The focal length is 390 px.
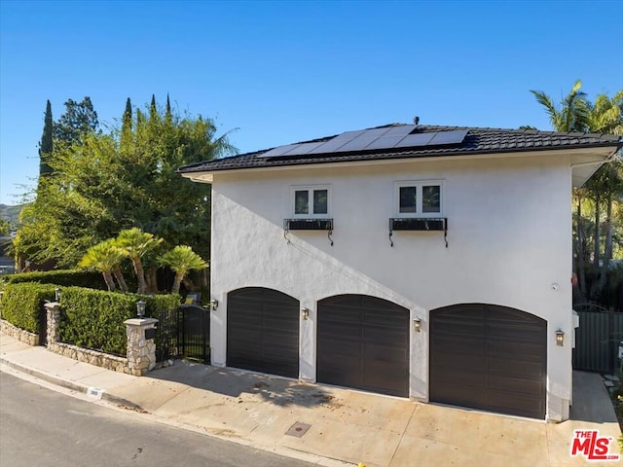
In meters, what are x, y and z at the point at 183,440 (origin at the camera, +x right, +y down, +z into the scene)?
(-2.36, 3.82, 7.12)

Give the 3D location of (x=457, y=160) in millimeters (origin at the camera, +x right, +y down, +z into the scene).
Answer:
(3126, -1579, 8281)

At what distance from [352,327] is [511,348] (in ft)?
11.3

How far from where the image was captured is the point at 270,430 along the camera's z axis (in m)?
7.47

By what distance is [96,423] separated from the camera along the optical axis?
7777mm

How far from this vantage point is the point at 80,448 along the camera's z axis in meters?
6.76

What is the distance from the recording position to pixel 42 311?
1307 centimetres

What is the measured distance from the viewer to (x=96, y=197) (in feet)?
57.3

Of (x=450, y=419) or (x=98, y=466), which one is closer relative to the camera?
(x=98, y=466)

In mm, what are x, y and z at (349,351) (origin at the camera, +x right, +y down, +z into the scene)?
(944, 2902, 9461)

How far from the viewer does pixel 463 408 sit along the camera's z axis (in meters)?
8.30

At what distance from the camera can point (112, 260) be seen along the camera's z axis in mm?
11328

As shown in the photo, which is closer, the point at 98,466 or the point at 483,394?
the point at 98,466

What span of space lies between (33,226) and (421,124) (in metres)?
19.4

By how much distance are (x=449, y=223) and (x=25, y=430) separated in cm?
948

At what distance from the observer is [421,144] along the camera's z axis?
28.2ft

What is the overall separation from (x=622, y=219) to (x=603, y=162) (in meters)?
13.5

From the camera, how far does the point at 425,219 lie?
854 cm

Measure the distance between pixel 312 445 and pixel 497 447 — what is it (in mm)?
3248

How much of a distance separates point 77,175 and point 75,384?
1151cm

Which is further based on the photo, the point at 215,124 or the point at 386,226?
the point at 215,124

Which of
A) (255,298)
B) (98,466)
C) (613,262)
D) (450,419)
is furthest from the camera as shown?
(613,262)

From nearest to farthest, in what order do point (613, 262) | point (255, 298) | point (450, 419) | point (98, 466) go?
point (98, 466), point (450, 419), point (255, 298), point (613, 262)
